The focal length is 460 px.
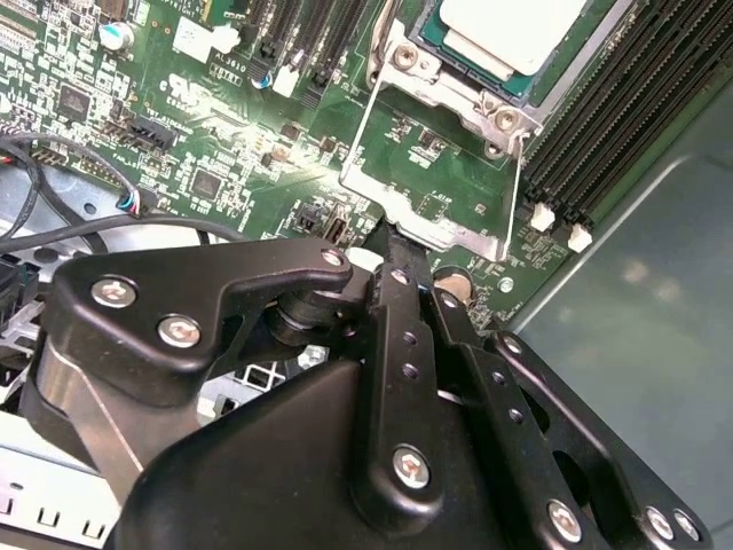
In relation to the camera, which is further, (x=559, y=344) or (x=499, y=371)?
(x=559, y=344)

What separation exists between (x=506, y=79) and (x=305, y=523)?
162 millimetres

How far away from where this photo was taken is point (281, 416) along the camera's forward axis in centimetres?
6.8

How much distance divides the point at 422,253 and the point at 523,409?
75 millimetres

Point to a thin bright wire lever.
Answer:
(361, 128)

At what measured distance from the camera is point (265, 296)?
3.81 inches

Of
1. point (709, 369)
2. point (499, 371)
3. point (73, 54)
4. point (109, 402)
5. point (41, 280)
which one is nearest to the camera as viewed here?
point (109, 402)

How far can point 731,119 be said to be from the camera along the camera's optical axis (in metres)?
0.167

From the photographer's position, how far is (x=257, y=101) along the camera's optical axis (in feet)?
0.587

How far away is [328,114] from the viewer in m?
0.181

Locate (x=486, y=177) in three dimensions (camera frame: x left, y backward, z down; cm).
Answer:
(-5.2, -19.4, -4.1)

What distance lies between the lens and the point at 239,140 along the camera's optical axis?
188 mm

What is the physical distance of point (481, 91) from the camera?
0.562 ft

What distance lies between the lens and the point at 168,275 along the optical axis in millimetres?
80

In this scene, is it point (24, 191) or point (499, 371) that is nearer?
point (499, 371)

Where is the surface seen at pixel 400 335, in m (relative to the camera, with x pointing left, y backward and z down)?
(-0.007, -0.092, 0.013)

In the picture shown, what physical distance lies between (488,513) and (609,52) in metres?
0.170

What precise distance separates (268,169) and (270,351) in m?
0.108
